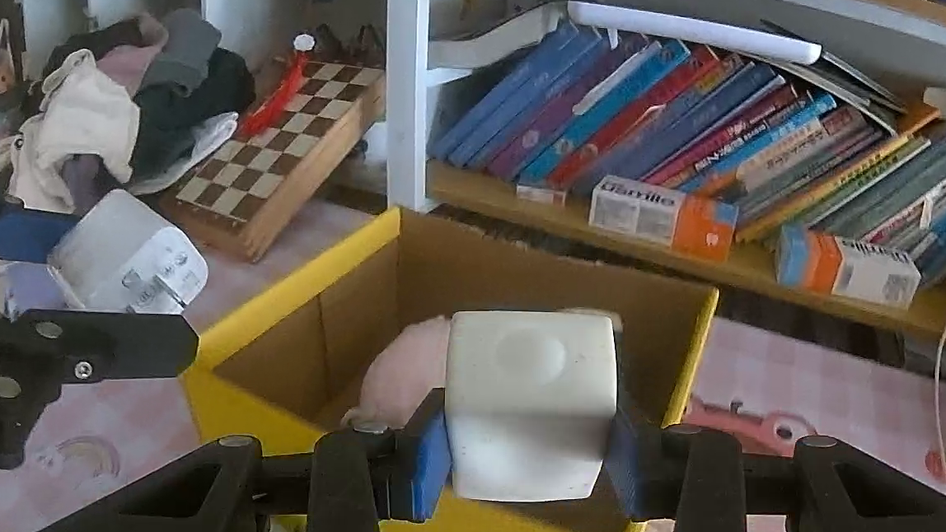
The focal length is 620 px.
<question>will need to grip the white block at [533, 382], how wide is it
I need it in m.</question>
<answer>About 0.035 meters.</answer>
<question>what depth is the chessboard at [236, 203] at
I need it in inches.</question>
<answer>22.6 inches.</answer>
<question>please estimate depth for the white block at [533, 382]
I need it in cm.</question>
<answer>It's 12.8 centimeters away.</answer>
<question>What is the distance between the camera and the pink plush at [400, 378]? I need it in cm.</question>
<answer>That's 36.0 centimeters.</answer>
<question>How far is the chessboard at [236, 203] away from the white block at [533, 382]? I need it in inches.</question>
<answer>I'd say 21.2 inches.</answer>
